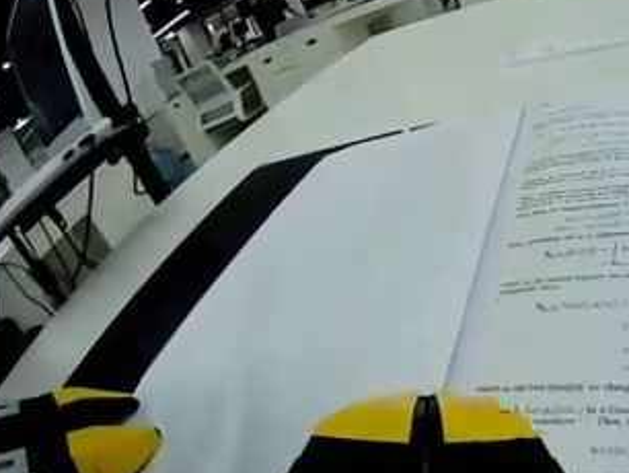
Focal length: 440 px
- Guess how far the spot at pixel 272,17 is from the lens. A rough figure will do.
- 178 in.
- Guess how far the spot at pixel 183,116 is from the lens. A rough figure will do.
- 133 in.
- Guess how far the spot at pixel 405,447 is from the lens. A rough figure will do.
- 3 in.
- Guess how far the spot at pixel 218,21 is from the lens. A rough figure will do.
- 218 in.
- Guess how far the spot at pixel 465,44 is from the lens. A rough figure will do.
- 21 in.
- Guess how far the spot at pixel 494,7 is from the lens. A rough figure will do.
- 28 in.
